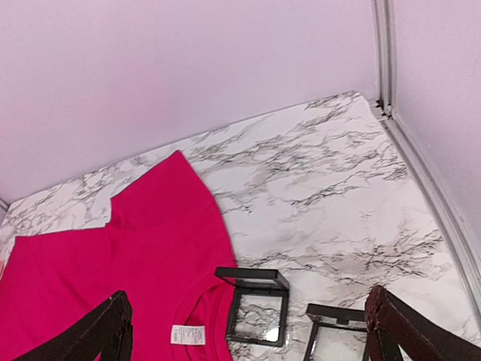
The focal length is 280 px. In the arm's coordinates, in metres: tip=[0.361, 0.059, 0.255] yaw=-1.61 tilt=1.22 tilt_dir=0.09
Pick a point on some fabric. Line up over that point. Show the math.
Fabric: pixel (160, 248)
Spot straight below the gripper: (314, 349)
Gap right in the picture ≈ -0.216 m
Gap up in the picture ≈ 0.162 m
Picture right, in the arm's axes = (cos(yaw), sin(yaw)) = (cos(-1.61), sin(-1.61)) = (-0.039, -0.999)
Picture up, in the arm's axes = (-sin(yaw), cos(yaw)) = (0.999, -0.039)
Move = gap right × picture right + gap up × picture up = -0.216 × (-0.039, -0.999) + 0.162 × (0.999, -0.039) = (0.170, 0.209) m
Goal = tip + move = (0.361, 0.059) + (0.170, 0.209) = (0.531, 0.268) m
Distance to move = √(0.170² + 0.209²) = 0.269 m
Already lined up (within 0.02 m)? 0.269 ≥ 0.02, so no
